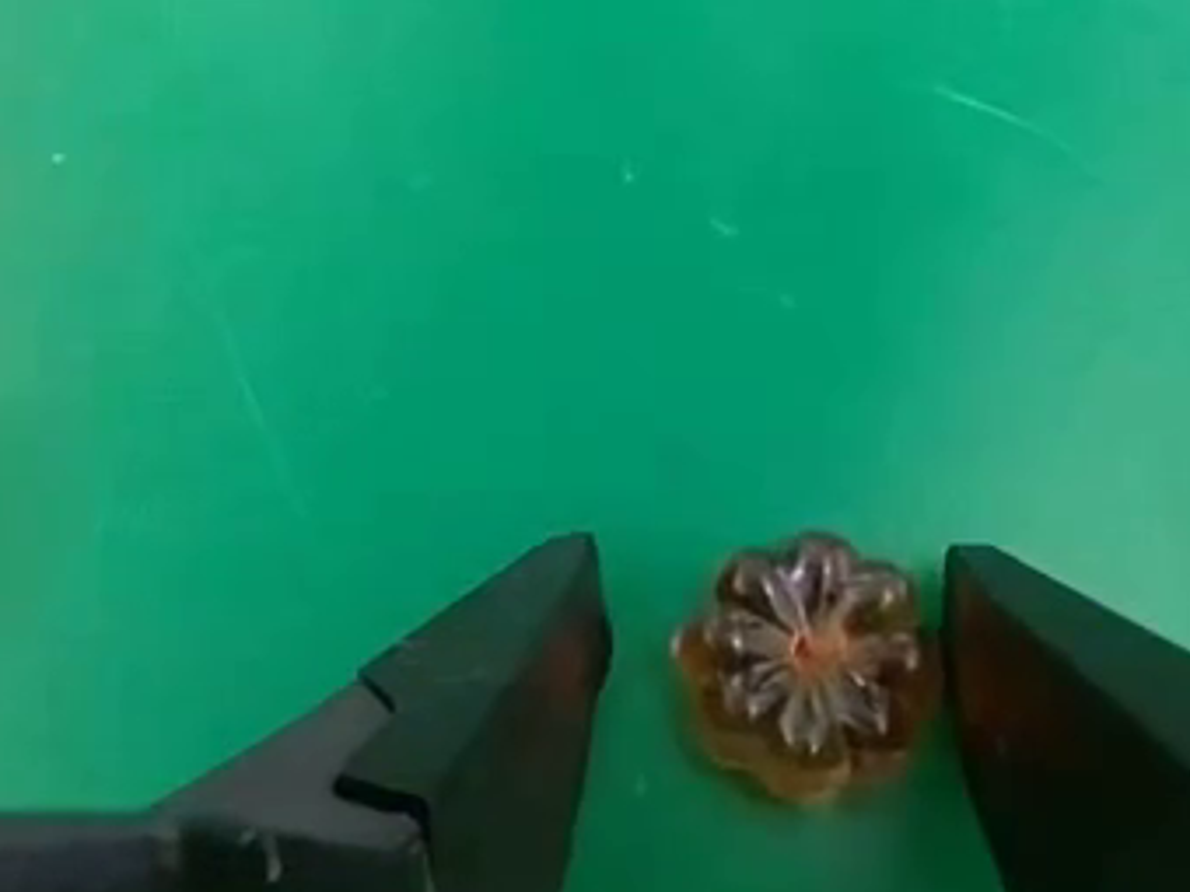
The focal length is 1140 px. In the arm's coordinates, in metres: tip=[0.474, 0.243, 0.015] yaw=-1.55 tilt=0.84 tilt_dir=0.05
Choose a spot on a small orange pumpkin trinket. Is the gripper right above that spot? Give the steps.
Small orange pumpkin trinket: at (803, 666)
Where the gripper would land: (778, 589)
Error right in the image ≈ 0.001 m
Error up in the image ≈ -0.010 m
Image right, in the arm's axes = (cos(yaw), sin(yaw)) = (cos(-1.55), sin(-1.55)) = (0.021, -1.000)
Image up, in the arm's axes = (-sin(yaw), cos(yaw)) = (1.000, 0.021)
Move = error right × image right + error up × image up = 0.001 × (0.021, -1.000) + (-0.010) × (1.000, 0.021) = (-0.010, -0.001) m
Goal = tip + move = (0.474, 0.243) + (-0.010, -0.001) = (0.464, 0.242) m
Length of the move = √((-0.010)² + (-0.001)²) = 0.010 m
Lined up (within 0.02 m)? 0.010 < 0.02, so yes
